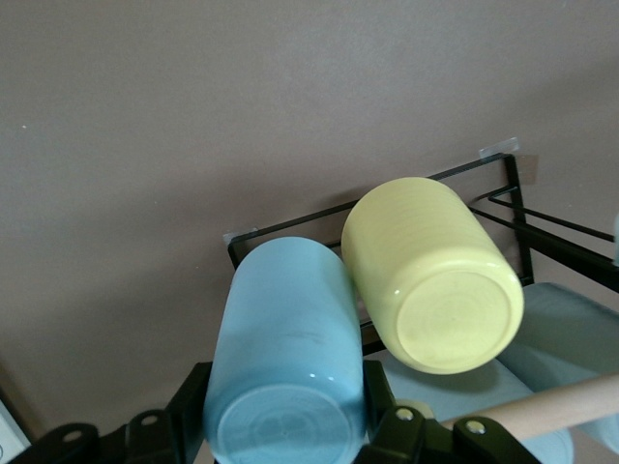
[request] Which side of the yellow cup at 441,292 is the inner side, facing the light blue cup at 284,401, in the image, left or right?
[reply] Left.
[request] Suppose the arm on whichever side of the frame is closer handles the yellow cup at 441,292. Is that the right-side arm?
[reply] Yes.
